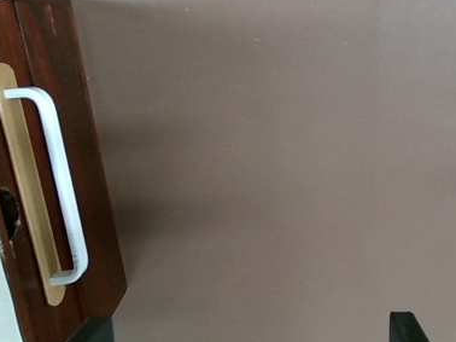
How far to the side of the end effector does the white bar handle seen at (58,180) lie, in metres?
Roughly 0.171 metres left.
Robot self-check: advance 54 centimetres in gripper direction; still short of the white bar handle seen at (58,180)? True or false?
False
